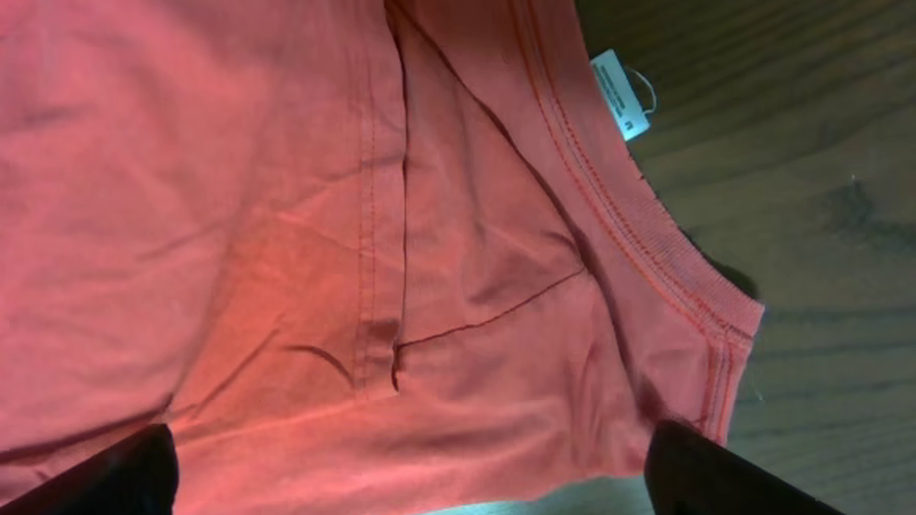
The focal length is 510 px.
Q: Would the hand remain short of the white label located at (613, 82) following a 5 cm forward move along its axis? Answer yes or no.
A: yes
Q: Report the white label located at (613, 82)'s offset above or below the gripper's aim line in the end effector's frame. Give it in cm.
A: The gripper should go 5.9 cm up.
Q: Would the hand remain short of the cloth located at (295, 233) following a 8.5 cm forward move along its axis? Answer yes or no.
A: yes
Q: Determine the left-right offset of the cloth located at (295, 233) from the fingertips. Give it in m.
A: Estimate: 0.049 m to the left.
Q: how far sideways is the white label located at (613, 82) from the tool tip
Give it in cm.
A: About 7.4 cm to the right.
